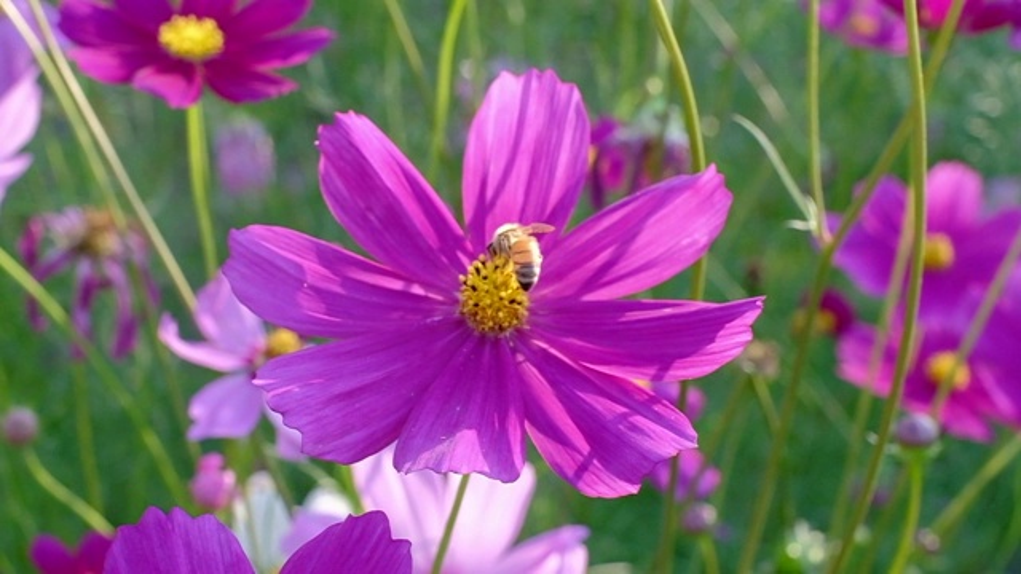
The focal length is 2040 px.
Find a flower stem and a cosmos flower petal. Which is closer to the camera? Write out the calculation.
Flower stem: pixel (201, 184), depth ≈ 38.7 cm
Cosmos flower petal: pixel (650, 335), depth ≈ 32.5 cm
Comparison: 32.5 < 38.7
Closer: cosmos flower petal
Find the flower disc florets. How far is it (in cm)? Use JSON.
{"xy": [493, 297], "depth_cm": 34.3}
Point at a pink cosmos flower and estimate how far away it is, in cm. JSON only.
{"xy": [479, 316], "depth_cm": 34.4}
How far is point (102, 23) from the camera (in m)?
0.386
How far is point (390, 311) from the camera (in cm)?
33.8
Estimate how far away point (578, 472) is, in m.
0.309
